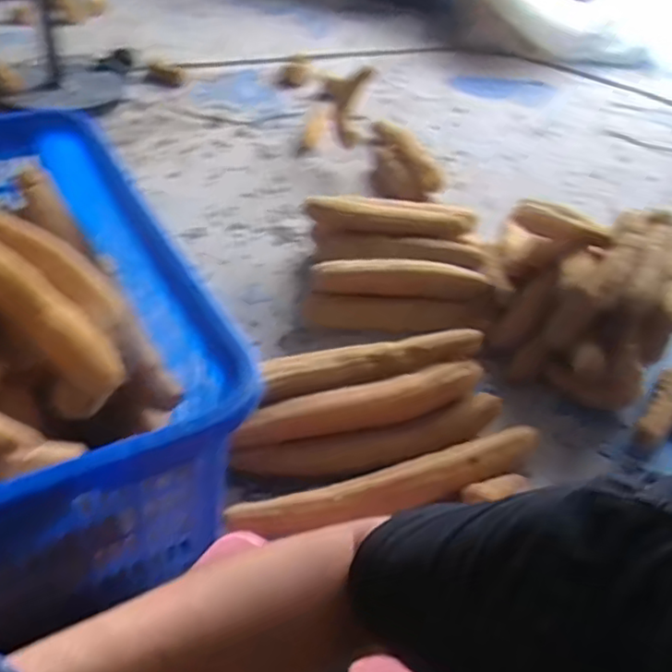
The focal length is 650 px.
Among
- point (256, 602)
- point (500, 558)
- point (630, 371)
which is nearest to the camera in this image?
point (500, 558)

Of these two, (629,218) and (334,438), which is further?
(629,218)

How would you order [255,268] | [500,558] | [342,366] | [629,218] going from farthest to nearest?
1. [255,268]
2. [629,218]
3. [342,366]
4. [500,558]

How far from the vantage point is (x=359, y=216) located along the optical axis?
1504mm

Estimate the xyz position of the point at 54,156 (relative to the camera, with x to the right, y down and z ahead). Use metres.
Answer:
(-0.492, -0.314, 1.133)

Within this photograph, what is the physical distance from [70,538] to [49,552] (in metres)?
0.026

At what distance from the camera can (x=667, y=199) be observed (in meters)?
2.285

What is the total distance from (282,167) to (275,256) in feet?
1.916

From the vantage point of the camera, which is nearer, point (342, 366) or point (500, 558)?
point (500, 558)

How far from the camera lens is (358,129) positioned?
227.2 centimetres

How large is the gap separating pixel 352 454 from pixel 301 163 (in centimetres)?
126.7

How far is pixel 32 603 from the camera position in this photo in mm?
736

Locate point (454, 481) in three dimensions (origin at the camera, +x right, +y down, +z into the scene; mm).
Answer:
(198, 243, 1080)

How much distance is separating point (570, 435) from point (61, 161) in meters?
1.052

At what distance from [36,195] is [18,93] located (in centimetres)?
141.4

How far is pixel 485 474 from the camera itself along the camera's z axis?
1.092 m

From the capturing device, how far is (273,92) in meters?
2.686

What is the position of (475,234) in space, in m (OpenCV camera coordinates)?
(0.361, -0.261, 1.670)

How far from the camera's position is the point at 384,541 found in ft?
1.194

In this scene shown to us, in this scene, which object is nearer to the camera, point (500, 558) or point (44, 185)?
point (500, 558)

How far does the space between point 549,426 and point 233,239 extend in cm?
93.1

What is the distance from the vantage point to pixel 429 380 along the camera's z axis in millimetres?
1109

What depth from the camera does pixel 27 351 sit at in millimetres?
803
